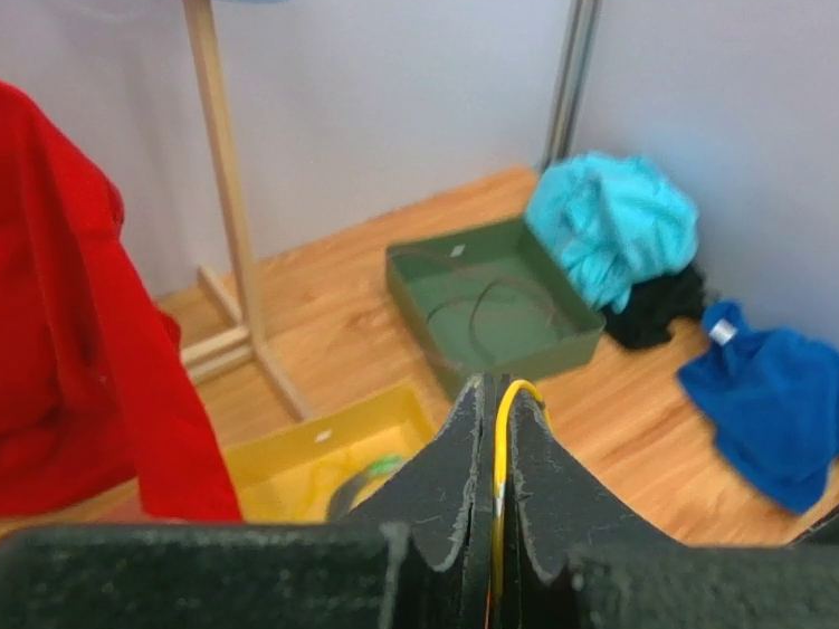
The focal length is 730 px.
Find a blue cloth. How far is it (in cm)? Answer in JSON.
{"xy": [772, 382], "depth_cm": 76.7}
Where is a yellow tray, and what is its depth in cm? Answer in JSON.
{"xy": [291, 468], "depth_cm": 68.6}
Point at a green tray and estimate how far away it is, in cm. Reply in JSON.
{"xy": [498, 317], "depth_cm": 85.7}
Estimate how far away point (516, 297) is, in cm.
88.4
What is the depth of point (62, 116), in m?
0.63
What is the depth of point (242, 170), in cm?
78.4
